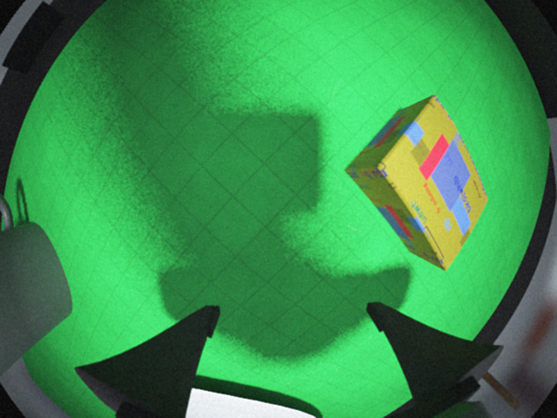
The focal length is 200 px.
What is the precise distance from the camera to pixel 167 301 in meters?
0.10

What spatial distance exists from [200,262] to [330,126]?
90mm

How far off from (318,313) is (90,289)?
0.15 metres

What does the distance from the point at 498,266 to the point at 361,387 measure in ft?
0.59

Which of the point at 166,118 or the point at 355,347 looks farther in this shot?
the point at 355,347

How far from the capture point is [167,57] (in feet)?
0.25

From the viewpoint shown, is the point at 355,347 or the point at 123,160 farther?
the point at 355,347

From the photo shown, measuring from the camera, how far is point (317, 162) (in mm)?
90

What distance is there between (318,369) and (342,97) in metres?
0.17

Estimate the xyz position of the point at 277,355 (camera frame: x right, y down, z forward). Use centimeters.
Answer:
(-0.1, 9.1, 10.4)

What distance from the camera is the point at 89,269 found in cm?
8.9

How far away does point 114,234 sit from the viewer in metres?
0.09

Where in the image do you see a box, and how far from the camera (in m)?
(422, 181), 0.062 m

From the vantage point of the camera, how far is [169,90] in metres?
0.08

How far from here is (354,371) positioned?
0.11m

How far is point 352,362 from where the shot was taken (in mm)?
110

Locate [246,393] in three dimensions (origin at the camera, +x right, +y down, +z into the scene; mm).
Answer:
(-24, 140, 109)

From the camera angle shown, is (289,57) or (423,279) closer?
(289,57)
